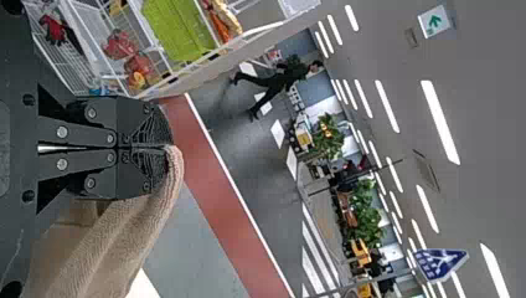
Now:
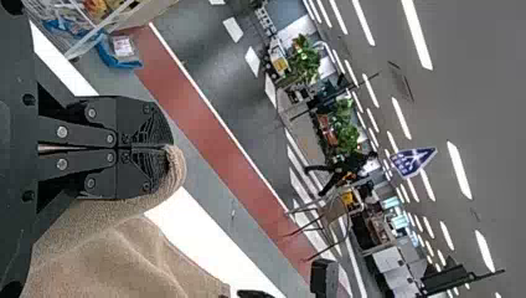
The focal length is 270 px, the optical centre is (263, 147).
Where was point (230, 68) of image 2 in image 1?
[254, 139]
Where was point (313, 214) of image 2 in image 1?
out of view
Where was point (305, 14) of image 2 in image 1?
[333, 95]
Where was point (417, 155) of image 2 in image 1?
[446, 257]
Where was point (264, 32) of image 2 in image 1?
[293, 108]
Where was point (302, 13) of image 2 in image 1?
[330, 93]
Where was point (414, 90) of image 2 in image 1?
[441, 181]
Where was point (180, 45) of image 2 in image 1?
[210, 114]
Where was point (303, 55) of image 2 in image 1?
[327, 132]
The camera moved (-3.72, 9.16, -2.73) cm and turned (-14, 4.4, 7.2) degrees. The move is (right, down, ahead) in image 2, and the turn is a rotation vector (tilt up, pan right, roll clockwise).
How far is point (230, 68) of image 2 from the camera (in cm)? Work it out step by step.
Same point in image 1: (254, 139)
Lens distortion: small
With the camera's turn undone = (254, 139) rotated by (14, -4.4, -7.2) degrees = (227, 74)
Parallax in y = 74 − 68 = 6 px, too small to triangulate
Depth by eye ≈ 480.5 cm
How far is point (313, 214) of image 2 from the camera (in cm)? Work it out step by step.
Same point in image 1: out of view, so can't triangulate
Depth by eye ≈ 478.1 cm
